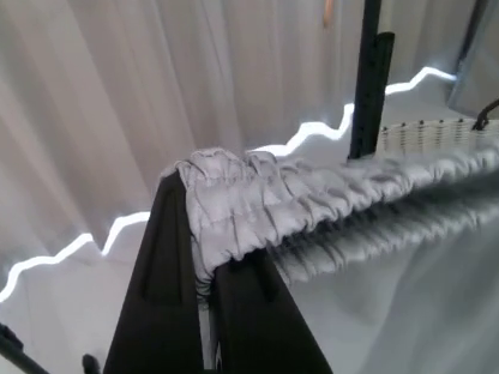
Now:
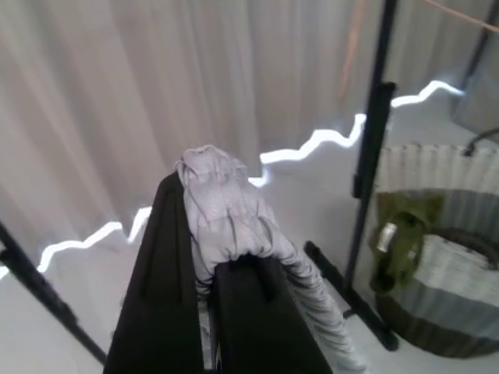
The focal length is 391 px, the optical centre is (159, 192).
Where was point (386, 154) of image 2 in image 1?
[383, 133]
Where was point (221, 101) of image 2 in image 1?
[196, 92]
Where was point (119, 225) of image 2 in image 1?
[90, 237]
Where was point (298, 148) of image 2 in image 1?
[284, 143]
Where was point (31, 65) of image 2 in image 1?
out of view
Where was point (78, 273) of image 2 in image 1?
[47, 291]
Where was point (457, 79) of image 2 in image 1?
[449, 64]
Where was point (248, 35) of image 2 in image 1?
[221, 16]
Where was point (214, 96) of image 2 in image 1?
[187, 86]
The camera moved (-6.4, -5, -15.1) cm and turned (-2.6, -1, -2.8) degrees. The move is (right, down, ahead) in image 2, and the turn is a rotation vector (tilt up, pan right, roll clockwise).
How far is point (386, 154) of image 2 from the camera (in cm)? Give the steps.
In image 1: (383, 133)
Lens distortion: small
Corrected for the turn = (383, 133) rotated by (2.6, 1, 2.8) degrees = (397, 125)
Shift in y = 125 − 154 = -29 px
Pixels from centre = 125 − 192 = -67 px
Depth = (focal length × move down − pixels from centre × move ahead) / shift = (391 × (-5) − (-67) × (-15.1)) / (-29) = (-1955 − 1011.7) / (-29) = -2966.7 / (-29) = 102.3 cm
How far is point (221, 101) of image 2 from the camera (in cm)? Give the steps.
In image 1: (196, 92)
Lens distortion: small
Corrected for the turn = (196, 92) rotated by (2.6, 1, 2.8) degrees = (209, 75)
Shift in y = 75 − 101 = -26 px
Pixels from centre = 75 − 192 = -117 px
Depth = (focal length × move down − pixels from centre × move ahead) / shift = (391 × (-5) − (-117) × (-15.1)) / (-26) = (-1955 − 1766.7) / (-26) = -3721.7 / (-26) = 143.1 cm
